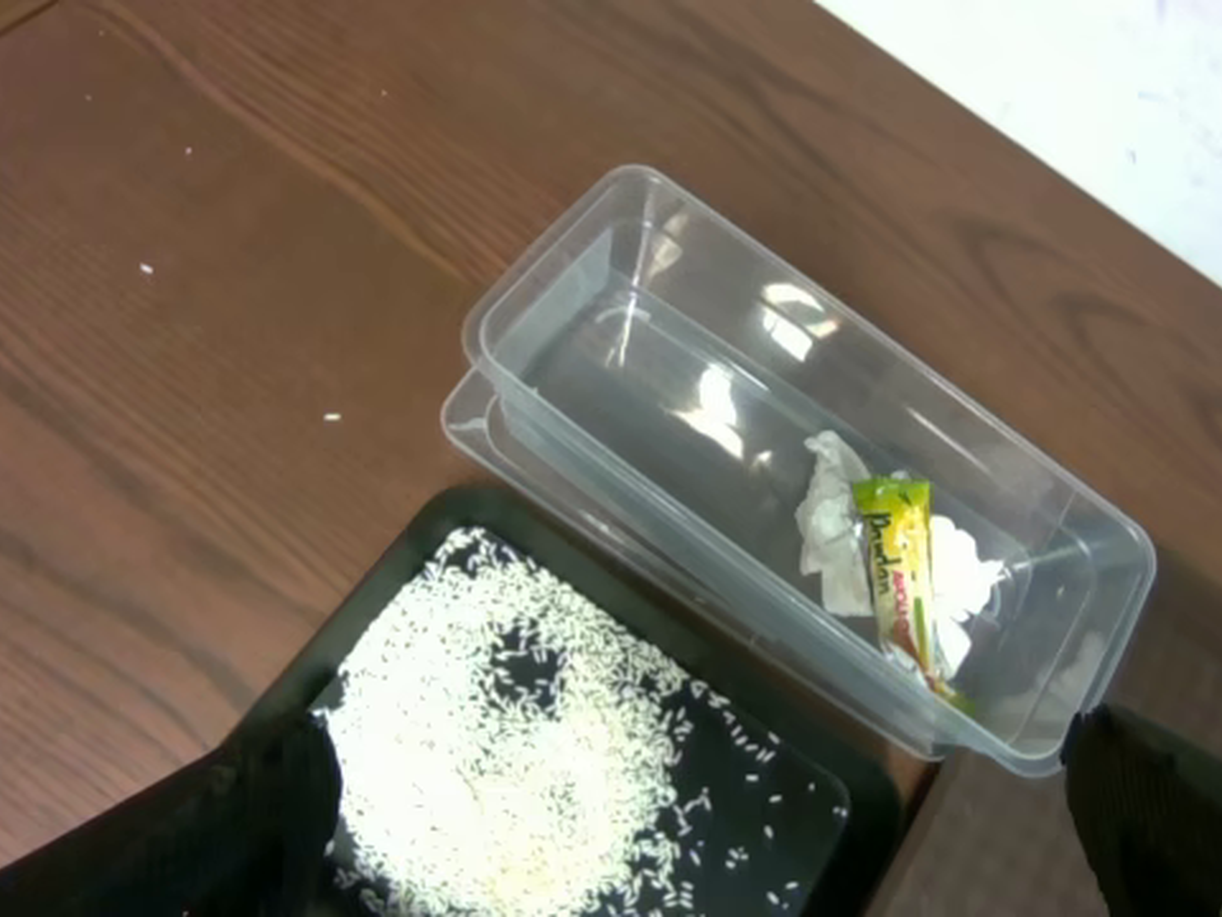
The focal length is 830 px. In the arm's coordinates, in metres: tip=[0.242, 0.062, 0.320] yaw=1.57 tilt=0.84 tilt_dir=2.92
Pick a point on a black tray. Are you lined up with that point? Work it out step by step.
Black tray: pixel (818, 762)
Where the gripper would land if lowered vertically: (531, 766)
Error right in the picture: about 0.144 m
Error up in the picture: about 0.003 m
Picture right, in the arm's axes = (cos(yaw), sin(yaw)) = (cos(1.57), sin(1.57)) = (0.001, 1.000)
Picture up, in the arm's axes = (-sin(yaw), cos(yaw)) = (-1.000, 0.001)
Move = error right * picture right + error up * picture up = 0.144 * (0.001, 1.000) + 0.003 * (-1.000, 0.001) = (-0.003, 0.144) m
New position = tip + move = (0.242, 0.062) + (-0.003, 0.144) = (0.239, 0.206) m
Length of the move = sqrt((-0.003)^2 + 0.144^2) = 0.144 m
Lined up (within 0.02 m)? 0.144 >= 0.02, so no
